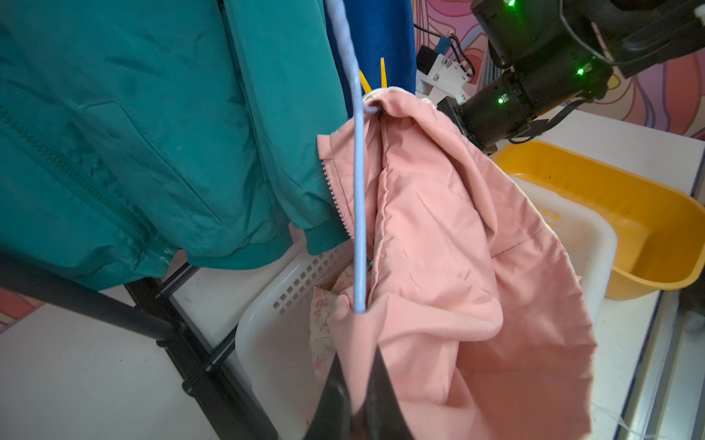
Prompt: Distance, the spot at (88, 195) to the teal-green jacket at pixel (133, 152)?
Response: 3 inches.

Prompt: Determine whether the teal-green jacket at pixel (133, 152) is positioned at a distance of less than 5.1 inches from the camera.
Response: No.

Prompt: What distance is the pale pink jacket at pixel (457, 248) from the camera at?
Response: 6 inches.

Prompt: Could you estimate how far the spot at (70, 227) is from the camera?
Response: 8 inches.

